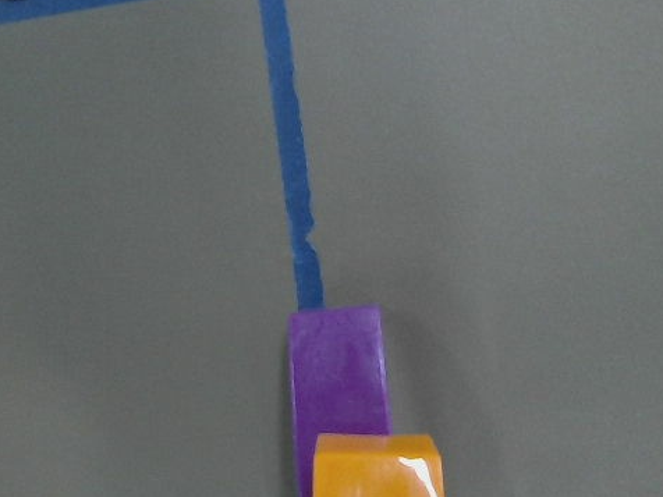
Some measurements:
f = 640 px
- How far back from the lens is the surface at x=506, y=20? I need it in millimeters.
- approximately 237 mm
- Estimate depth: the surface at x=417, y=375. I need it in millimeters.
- approximately 235 mm
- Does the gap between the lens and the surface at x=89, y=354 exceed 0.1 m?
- yes
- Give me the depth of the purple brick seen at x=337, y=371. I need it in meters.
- approximately 0.212 m
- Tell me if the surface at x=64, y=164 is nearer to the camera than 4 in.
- no
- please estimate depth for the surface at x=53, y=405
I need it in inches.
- approximately 9.6 in
